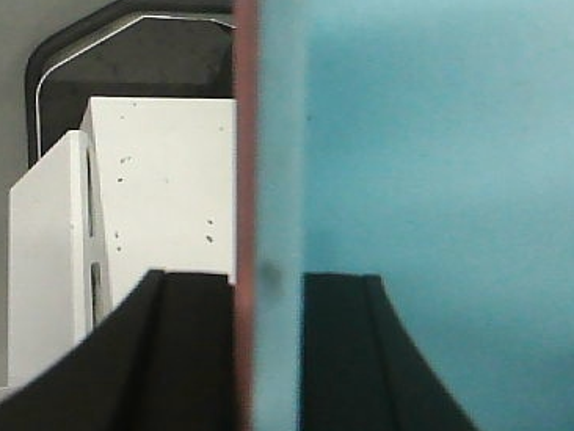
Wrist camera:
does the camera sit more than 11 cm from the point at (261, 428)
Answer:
no
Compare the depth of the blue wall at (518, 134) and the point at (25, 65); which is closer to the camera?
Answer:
the blue wall at (518, 134)
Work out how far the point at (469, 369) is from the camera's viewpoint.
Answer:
18.1 cm
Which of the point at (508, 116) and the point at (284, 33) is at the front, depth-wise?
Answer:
the point at (284, 33)
